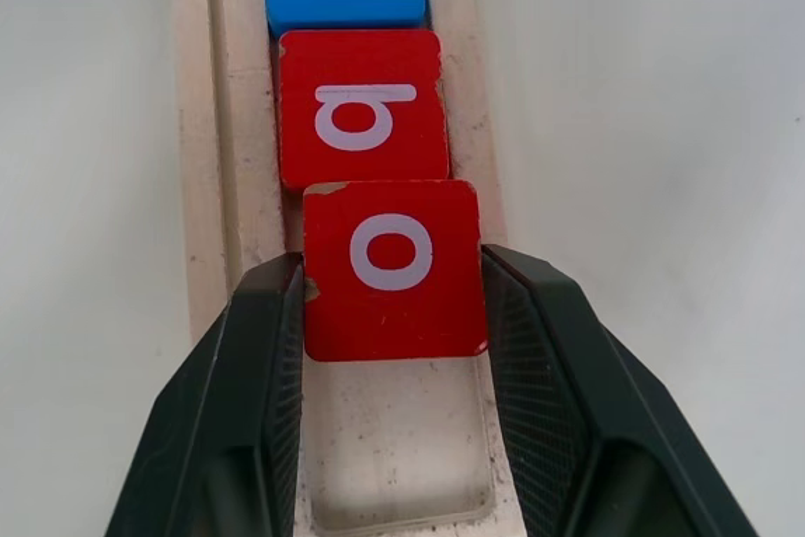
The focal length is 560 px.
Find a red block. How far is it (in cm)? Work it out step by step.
Pixel: (393, 274)
Endpoints: (390, 182), (397, 357)
Span in the image = sqrt((397 - 390)^2 + (357 - 182)^2) = 175 px
Real span: about 3.1 cm
Distance from the camera = focal length * real span / span in the image = 560 * 3.1 / 175 = 9.9 cm
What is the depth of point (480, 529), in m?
0.100
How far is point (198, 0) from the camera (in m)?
0.114
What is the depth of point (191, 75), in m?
0.110
